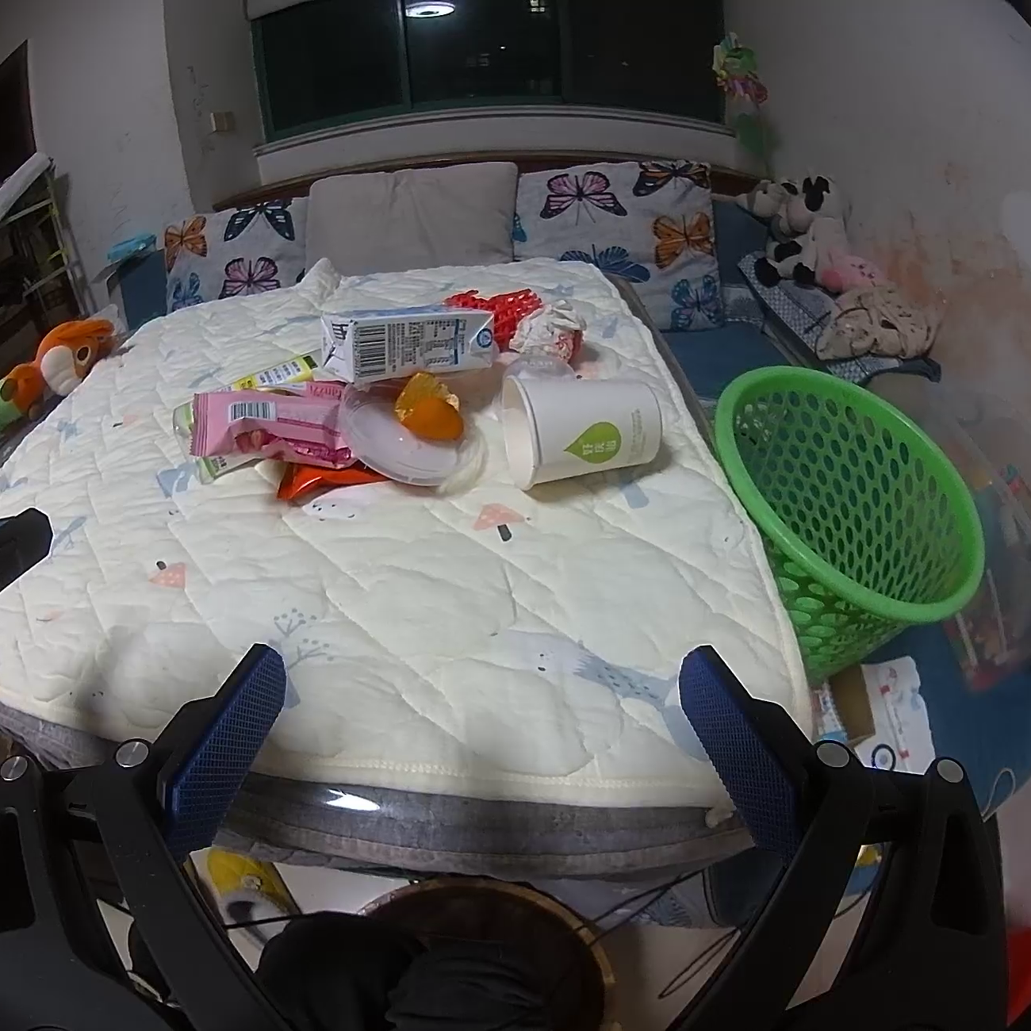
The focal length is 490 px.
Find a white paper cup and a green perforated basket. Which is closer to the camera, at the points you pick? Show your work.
White paper cup: at (564, 427), depth ~ 25.4 cm
Green perforated basket: at (868, 520), depth ~ 39.3 cm
Comparison: 25.4 < 39.3
Answer: white paper cup
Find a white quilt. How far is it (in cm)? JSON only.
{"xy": [454, 657], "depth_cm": 22.0}
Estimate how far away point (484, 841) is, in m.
0.167
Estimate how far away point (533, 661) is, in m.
0.215
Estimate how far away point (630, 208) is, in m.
1.034
